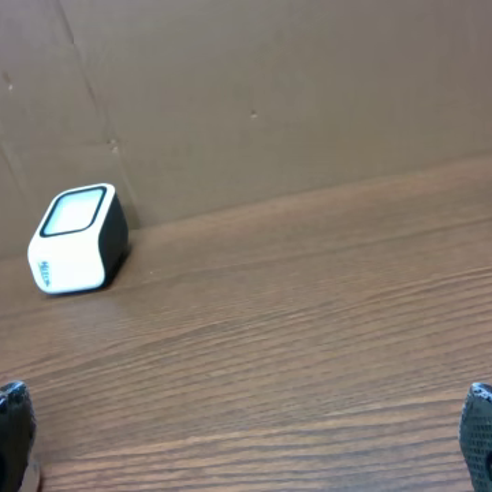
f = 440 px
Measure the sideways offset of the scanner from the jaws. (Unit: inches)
left: 7.5 in
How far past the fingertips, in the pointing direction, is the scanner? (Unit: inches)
14.8 in
